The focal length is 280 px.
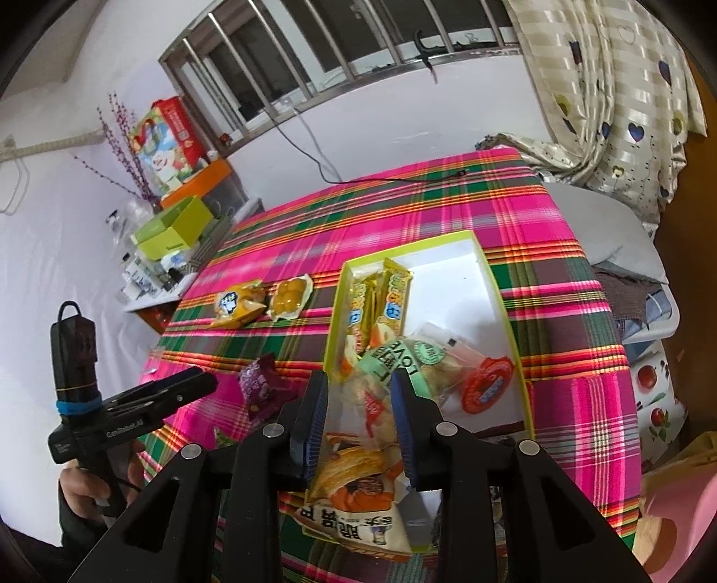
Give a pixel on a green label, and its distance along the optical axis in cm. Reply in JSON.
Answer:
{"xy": [403, 358], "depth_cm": 18.6}

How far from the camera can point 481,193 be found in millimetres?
369

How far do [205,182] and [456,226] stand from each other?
0.82 metres

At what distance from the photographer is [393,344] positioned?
18.7 centimetres

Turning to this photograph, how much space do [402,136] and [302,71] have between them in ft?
1.27

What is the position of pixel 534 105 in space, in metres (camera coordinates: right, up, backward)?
(0.460, 0.519, -0.460)

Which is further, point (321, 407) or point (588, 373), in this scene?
point (588, 373)

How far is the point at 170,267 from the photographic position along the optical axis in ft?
2.27

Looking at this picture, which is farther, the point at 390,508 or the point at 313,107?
the point at 313,107

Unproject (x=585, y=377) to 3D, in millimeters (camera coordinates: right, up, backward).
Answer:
(179, -57, -155)

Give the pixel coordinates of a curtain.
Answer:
[619,111]

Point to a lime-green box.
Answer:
(333,314)

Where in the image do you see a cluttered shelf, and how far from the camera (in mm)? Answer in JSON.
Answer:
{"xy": [174, 224], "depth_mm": 616}

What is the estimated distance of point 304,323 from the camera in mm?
337

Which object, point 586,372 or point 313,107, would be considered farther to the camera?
point 313,107

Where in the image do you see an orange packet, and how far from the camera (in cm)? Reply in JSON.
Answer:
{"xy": [358, 485], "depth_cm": 13.3}

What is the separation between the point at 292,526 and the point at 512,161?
614mm

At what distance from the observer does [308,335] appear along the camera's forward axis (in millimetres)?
319

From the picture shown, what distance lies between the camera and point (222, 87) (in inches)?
26.03

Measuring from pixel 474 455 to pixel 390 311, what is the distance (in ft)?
0.63

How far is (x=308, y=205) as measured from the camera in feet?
1.98

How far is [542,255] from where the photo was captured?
0.25 meters
